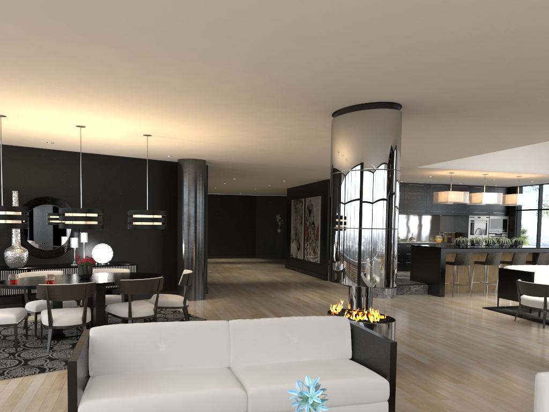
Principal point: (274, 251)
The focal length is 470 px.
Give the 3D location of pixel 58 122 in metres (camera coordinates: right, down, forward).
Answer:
(-2.69, -1.60, 5.89)

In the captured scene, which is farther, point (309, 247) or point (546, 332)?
point (309, 247)

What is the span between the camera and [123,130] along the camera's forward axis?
20.8 ft

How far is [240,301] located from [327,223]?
14.6 ft

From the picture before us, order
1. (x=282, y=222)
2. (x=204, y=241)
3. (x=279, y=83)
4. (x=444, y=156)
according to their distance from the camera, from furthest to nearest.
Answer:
(x=282, y=222)
(x=204, y=241)
(x=444, y=156)
(x=279, y=83)

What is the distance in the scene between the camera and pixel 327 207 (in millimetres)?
12694

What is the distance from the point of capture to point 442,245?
1090cm

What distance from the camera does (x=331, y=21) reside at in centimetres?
284

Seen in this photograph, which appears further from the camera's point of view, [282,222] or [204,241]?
[282,222]

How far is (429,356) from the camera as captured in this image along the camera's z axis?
5.53 metres

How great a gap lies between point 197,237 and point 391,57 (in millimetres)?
6287

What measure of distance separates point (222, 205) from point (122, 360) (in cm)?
1719

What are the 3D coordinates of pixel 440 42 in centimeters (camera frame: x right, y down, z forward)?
(110, -138, 313)

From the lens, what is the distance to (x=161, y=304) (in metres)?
6.65

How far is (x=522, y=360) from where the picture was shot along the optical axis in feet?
17.8

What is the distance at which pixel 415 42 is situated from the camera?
3144 mm

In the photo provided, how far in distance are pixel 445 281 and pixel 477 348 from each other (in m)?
5.17

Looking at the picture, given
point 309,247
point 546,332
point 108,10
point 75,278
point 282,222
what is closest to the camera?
point 108,10

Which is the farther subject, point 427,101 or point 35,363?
point 35,363

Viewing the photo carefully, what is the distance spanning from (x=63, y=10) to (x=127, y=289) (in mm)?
3682

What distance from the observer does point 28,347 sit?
18.3 feet

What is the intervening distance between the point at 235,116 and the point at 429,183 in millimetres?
9445

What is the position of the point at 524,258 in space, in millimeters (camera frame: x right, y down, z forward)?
(5614, 167, 10623)
